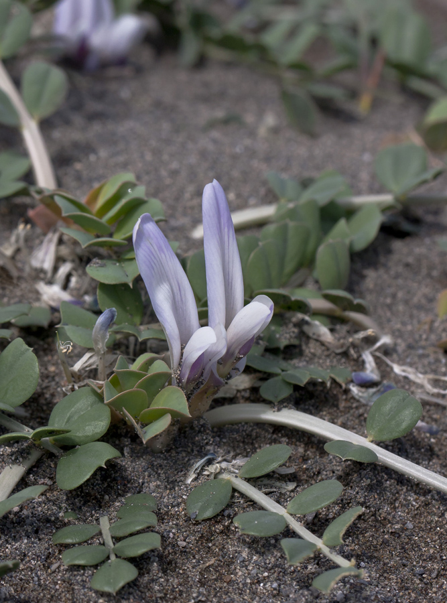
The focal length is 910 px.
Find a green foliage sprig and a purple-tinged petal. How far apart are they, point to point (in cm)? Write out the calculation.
Green foliage sprig: pixel (122, 549), depth ≈ 12.2 cm
Purple-tinged petal: pixel (165, 285), depth ≈ 12.7 cm
Difference across the image ≈ 3.6 cm
Depth difference = 12.7 - 12.2 = 0.5 cm
Straight-line distance = sqrt(difference across the image^2 + depth difference^2) = sqrt(3.6^2 + 0.5^2) = 3.6 cm
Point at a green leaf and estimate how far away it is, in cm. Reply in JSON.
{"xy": [82, 463], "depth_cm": 12.8}
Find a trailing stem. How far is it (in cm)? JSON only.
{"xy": [287, 517], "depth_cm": 12.8}
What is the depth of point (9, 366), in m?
0.134
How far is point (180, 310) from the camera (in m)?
0.130
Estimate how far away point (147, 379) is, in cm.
12.8
